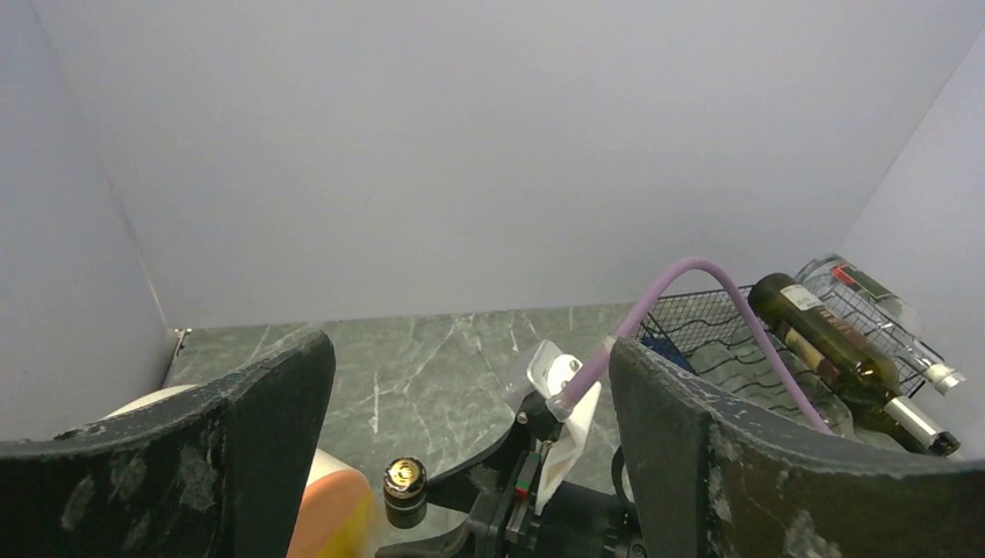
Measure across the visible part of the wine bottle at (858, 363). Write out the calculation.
Physical span: about 7.7 cm
Endpoints: (832, 388), (876, 347)
Apparent span = sqrt((876 - 832)^2 + (388 - 347)^2) = 60 px
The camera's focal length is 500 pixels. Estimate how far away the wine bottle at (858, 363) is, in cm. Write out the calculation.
Distance from the camera = focal length * physical span / apparent span = 500 * 7.7 / 60 = 64.2 cm
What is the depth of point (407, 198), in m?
0.717
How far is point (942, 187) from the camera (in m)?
0.777
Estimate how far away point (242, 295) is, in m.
0.765
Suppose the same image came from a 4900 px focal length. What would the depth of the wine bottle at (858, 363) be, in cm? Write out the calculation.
Distance from the camera = focal length * physical span / apparent span = 4900 * 7.7 / 60 = 628.8 cm
